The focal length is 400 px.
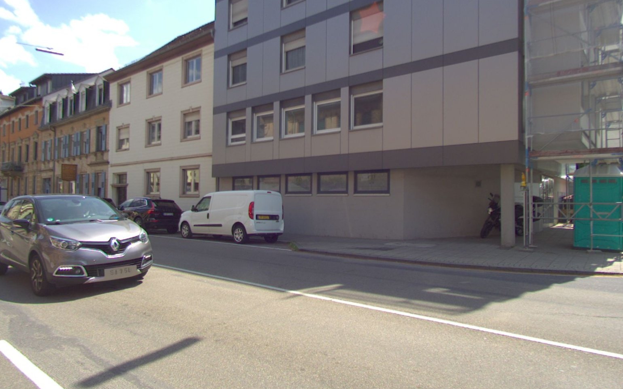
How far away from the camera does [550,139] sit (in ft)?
37.8

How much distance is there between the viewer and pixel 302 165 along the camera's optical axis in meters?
16.2

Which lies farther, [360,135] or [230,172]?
[230,172]

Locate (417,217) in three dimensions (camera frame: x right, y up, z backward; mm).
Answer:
(3625, -774, -14108)

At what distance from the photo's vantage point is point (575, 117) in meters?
11.1

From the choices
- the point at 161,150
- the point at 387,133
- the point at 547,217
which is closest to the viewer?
the point at 547,217

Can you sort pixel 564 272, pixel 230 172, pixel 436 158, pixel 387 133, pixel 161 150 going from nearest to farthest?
1. pixel 564 272
2. pixel 436 158
3. pixel 387 133
4. pixel 230 172
5. pixel 161 150

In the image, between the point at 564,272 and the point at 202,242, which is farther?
the point at 202,242

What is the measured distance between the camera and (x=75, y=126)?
3206 cm

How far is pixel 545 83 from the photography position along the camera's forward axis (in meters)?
11.4

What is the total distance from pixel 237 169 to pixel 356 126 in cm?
650

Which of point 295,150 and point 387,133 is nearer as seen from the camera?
point 387,133

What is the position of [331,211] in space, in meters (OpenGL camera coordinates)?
(0.77, -0.67, -15.91)

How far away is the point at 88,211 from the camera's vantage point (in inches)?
323

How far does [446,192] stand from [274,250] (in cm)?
648

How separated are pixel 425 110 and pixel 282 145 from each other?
6.24 m

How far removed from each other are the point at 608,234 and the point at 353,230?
756 cm

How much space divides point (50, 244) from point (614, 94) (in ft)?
48.7

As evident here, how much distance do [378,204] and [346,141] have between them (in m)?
2.54

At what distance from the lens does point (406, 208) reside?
1403 cm

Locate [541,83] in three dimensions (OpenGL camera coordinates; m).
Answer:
(6.33, 2.97, -11.42)

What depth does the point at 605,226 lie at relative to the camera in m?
11.1

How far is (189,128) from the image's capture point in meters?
22.8
